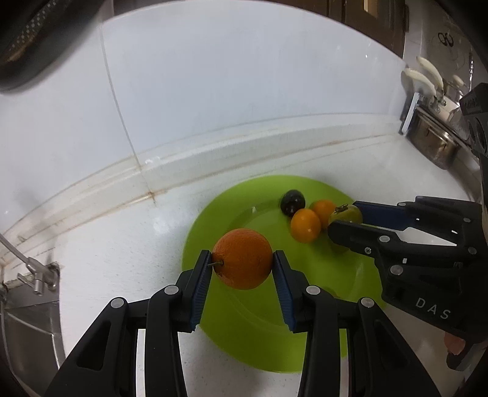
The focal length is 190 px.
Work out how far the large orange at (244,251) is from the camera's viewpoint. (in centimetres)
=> Somewhere near 10.5 centimetres.
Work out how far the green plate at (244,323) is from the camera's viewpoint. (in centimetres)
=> Somewhere near 13.4 centimetres.
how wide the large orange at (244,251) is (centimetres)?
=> Around 3.6 centimetres, I'd say.
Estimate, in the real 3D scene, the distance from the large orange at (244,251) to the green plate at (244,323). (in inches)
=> Around 3.0 inches, point to point.
